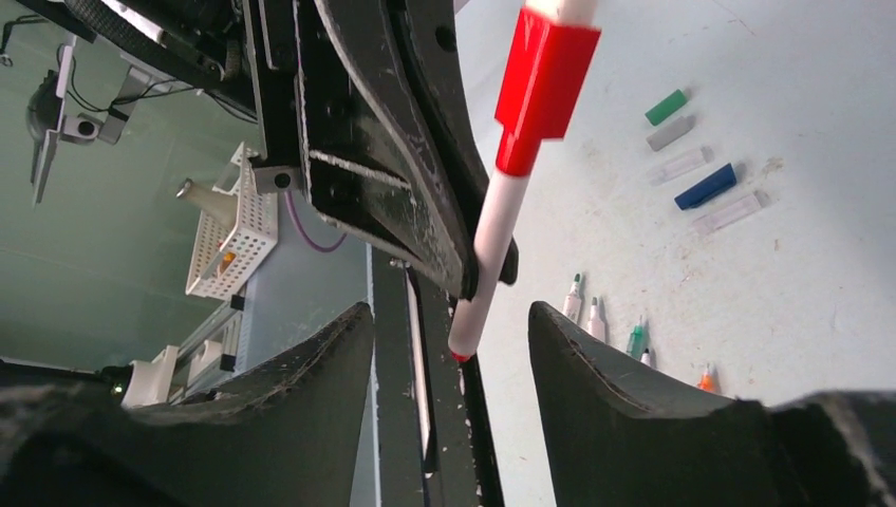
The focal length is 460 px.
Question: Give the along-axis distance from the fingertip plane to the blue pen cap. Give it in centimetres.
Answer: 15.3 centimetres

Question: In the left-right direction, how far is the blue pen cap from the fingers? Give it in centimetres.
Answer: 18.4 centimetres right

